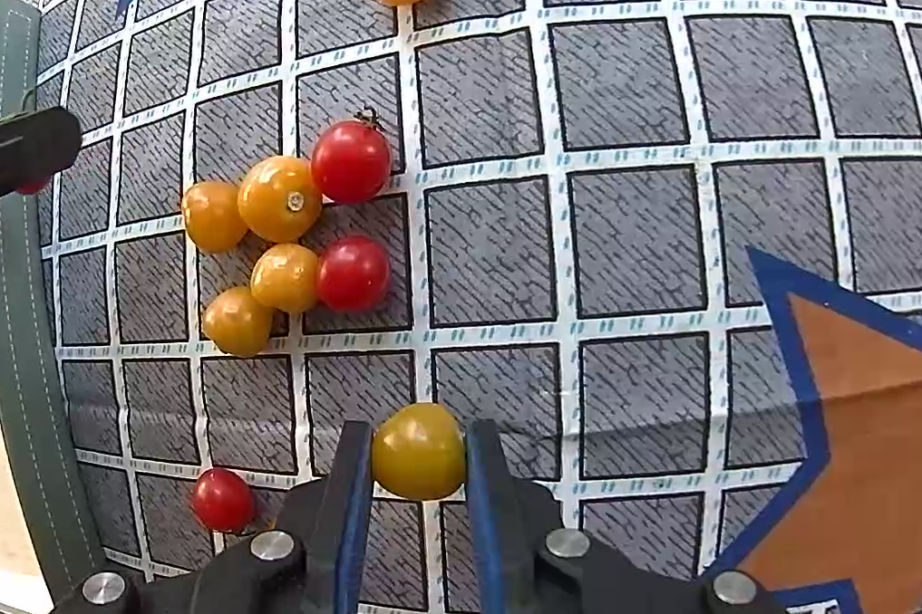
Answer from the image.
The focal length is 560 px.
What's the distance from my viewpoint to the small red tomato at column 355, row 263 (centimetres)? approximately 14.1 centimetres
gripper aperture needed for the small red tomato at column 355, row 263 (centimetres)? approximately 1.8 centimetres
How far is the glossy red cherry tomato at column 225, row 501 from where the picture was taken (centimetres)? approximately 15.8 centimetres
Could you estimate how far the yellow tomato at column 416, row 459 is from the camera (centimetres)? approximately 11.1 centimetres
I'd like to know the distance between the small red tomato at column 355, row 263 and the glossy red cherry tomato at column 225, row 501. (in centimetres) approximately 8.5 centimetres
